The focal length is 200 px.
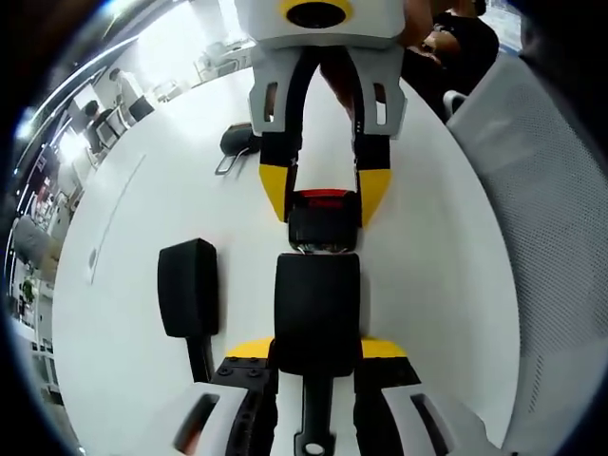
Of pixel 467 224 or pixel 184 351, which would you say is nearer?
pixel 184 351

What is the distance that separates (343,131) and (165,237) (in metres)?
0.23

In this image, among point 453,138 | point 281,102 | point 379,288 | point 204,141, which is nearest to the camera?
point 281,102

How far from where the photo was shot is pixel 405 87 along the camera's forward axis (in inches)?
10.37

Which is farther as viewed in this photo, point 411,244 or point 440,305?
point 411,244

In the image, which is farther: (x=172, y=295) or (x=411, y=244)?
(x=411, y=244)

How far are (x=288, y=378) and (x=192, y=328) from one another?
0.240 ft

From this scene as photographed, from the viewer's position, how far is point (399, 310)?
0.12 metres

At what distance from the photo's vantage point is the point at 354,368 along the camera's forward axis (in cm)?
9.1

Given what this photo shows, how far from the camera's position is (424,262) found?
13.4 centimetres

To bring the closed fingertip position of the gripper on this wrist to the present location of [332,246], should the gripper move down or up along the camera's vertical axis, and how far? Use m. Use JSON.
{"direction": "up", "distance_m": 0.055}

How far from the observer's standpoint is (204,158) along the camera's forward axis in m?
0.21

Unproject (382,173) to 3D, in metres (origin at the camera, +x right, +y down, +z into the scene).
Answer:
(0.044, -0.044, 0.120)

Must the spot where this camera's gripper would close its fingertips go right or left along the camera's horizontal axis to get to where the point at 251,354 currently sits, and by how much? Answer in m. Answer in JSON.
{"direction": "left", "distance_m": 0.032}

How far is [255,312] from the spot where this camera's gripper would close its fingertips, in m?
0.05

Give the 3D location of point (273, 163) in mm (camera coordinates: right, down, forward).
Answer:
(-27, -52, 126)

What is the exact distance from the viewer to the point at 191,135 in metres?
0.25

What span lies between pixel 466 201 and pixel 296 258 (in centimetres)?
17.1

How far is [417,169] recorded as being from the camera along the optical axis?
0.17m

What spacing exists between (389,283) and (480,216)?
0.12 metres

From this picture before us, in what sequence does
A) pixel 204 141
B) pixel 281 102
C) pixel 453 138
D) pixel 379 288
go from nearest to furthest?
pixel 281 102 → pixel 379 288 → pixel 453 138 → pixel 204 141

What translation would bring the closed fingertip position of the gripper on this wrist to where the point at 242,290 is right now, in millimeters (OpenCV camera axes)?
(-56, -22, 24)

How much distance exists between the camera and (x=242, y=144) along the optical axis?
19.4 centimetres

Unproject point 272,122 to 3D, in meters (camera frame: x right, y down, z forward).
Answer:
(-0.027, -0.078, 0.113)

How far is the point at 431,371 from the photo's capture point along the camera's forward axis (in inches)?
3.93

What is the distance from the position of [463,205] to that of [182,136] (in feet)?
1.35

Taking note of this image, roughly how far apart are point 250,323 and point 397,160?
19.7cm
